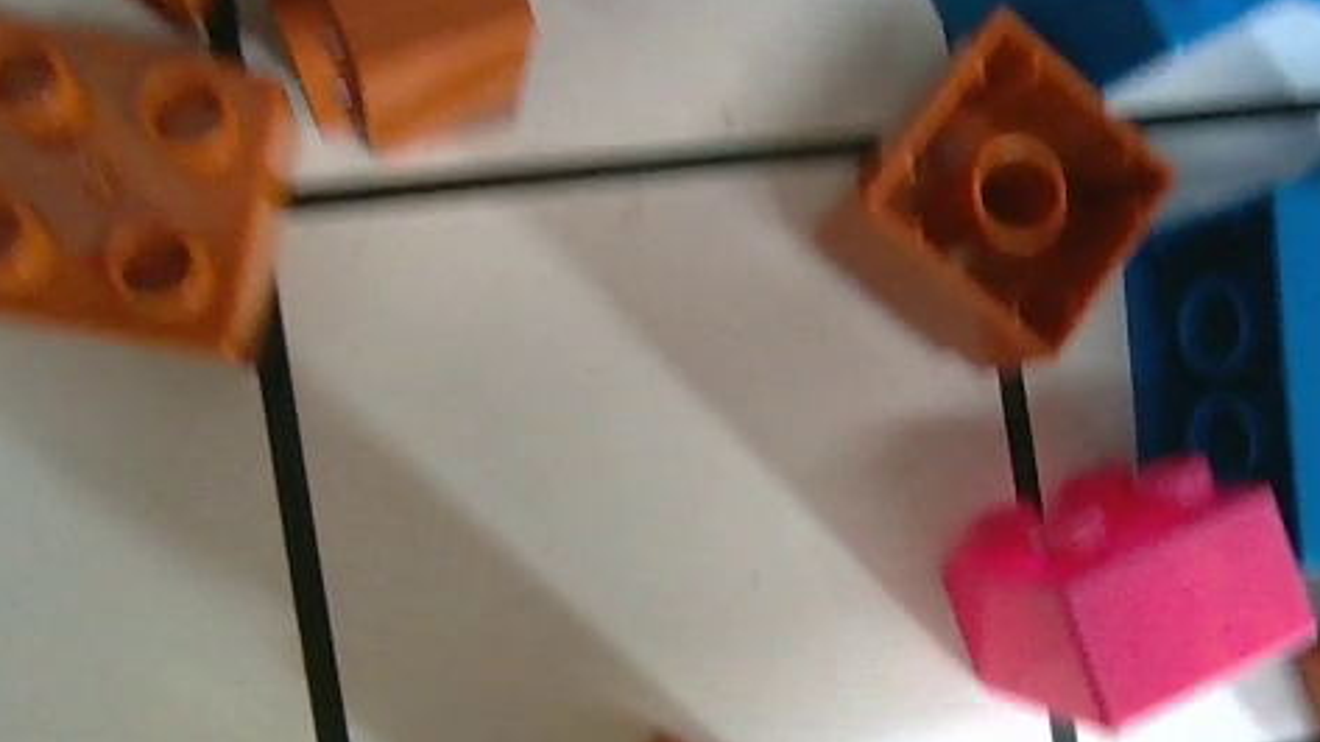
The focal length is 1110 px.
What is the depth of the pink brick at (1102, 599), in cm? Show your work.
Actual span ≈ 4.3 cm
Edge pixels: (969, 652), (1283, 528)
Span in pixels = √((1283 - 969)² + (652 - 528)²) = 338 px
Distance from the camera = focal length · actual span / span in pixels = 1110 · 4.3 / 338 = 14.1 cm
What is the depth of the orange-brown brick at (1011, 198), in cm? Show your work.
Actual span ≈ 3.6 cm
Edge pixels: (913, 322), (1095, 93)
Span in pixels = √((1095 - 913)² + (322 - 93)²) = 293 px
Distance from the camera = focal length · actual span / span in pixels = 1110 · 3.6 / 293 = 13.6 cm
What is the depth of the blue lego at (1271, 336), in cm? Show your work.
Actual span ≈ 4.2 cm
Edge pixels: (1259, 199), (1288, 529)
Span in pixels = √((1288 - 1259)² + (529 - 199)²) = 331 px
Distance from the camera = focal length · actual span / span in pixels = 1110 · 4.2 / 331 = 14.1 cm
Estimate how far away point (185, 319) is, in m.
0.115
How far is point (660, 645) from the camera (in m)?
0.147
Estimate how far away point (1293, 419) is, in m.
0.134
